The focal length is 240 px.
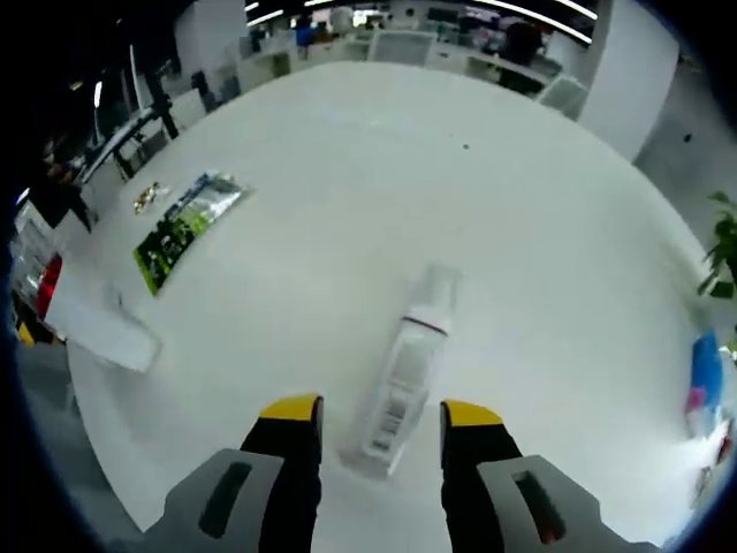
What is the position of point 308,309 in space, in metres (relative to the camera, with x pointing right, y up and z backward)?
(-0.051, -0.015, -0.160)

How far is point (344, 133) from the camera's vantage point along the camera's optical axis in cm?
27.9

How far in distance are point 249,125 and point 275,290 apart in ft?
1.256

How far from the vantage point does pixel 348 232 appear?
0.192m

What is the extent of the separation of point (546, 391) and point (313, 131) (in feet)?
1.293

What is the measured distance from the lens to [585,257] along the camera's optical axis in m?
0.188

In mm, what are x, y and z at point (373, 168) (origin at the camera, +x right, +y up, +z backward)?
(-10, 125, -235)

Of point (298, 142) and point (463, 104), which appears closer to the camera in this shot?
point (298, 142)

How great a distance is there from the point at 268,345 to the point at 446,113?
420 mm

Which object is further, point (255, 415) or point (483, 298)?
point (483, 298)

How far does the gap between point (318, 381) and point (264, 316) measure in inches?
2.41

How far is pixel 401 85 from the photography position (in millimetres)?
411

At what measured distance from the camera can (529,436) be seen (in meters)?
0.118

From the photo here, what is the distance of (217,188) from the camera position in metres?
0.226

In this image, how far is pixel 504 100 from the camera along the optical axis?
16.61 inches

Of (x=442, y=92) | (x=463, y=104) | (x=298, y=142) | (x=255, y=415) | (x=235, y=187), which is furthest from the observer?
(x=442, y=92)

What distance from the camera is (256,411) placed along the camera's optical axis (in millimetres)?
126
